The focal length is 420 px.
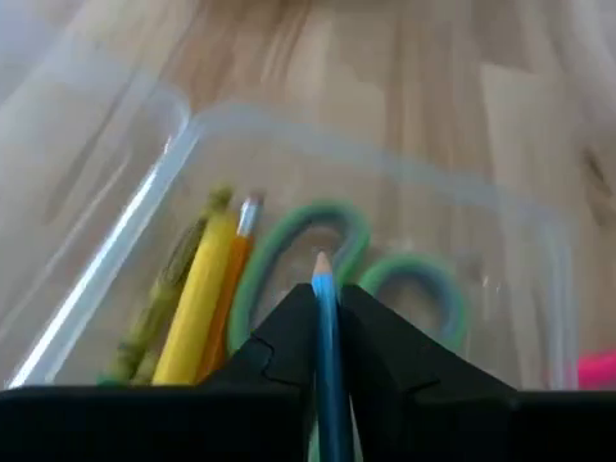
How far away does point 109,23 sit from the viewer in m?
0.218

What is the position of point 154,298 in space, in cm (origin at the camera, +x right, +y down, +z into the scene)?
(-5.0, 2.2, 13.2)

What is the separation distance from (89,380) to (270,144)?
0.118 metres

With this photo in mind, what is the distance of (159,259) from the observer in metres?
0.150

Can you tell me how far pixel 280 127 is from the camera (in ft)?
0.638

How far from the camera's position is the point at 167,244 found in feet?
0.504

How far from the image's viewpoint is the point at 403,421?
6.5 centimetres

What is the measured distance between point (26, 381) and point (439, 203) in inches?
6.55

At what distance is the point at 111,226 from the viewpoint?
0.508 ft

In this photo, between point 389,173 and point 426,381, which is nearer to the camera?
point 426,381

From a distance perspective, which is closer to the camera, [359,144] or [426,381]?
[426,381]

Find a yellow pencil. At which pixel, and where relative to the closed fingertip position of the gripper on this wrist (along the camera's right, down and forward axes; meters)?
(195,320), offset (-0.041, 0.007, 0.016)

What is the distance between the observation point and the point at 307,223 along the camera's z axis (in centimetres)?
15.9

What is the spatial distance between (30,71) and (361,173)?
164 millimetres

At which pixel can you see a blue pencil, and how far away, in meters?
(322, 289), 0.103 meters

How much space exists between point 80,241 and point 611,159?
0.820ft

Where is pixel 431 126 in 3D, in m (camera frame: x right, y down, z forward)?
(0.062, -0.052, 0.209)

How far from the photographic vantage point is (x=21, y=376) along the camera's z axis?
123 millimetres

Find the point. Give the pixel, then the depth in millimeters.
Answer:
(327, 340), 91 millimeters

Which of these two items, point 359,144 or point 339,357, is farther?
point 359,144
